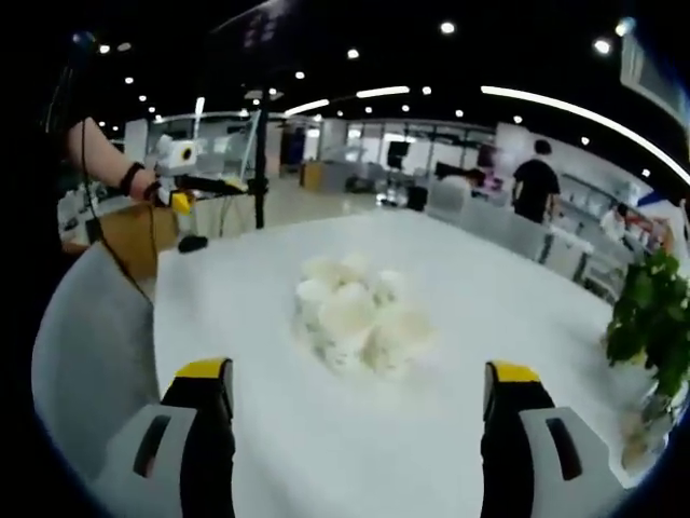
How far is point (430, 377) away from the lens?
285 mm

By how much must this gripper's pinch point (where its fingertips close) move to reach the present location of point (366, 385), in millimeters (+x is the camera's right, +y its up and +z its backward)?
(2, -104, -139)

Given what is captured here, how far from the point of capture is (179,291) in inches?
14.33

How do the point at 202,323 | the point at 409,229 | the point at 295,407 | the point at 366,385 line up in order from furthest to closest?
the point at 409,229, the point at 202,323, the point at 366,385, the point at 295,407

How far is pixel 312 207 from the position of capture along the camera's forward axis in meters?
4.04

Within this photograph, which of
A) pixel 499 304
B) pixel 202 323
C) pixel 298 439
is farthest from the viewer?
pixel 499 304

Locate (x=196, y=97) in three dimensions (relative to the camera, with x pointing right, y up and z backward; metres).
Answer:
(-3.891, 4.032, -3.420)

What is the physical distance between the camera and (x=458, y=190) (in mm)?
2000

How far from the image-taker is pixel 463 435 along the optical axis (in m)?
0.20

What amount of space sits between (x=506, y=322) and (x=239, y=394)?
1.660ft

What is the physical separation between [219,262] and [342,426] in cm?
46.1

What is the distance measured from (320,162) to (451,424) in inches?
218.58

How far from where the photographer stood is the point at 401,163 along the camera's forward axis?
4.59 metres

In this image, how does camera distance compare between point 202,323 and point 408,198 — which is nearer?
point 202,323

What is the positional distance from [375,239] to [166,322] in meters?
0.64

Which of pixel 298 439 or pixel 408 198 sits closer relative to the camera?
pixel 298 439

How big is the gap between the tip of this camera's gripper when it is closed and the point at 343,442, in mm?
155

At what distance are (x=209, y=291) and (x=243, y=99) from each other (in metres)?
6.11

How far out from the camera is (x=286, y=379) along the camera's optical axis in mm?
259

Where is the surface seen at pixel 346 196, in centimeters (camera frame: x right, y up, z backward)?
(-22.0, 153.3, -518.4)

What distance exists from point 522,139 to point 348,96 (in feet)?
12.90

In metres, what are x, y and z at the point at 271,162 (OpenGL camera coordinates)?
(-2.347, 2.773, -5.587)

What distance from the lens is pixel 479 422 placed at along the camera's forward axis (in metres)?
0.21

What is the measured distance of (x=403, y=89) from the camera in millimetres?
3371

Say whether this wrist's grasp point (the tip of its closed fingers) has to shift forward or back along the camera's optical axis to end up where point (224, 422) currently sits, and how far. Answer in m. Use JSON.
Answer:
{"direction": "back", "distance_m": 0.070}

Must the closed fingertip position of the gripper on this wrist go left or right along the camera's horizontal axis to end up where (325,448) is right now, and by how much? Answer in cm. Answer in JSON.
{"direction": "left", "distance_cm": 4.4}

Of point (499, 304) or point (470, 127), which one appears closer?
point (499, 304)
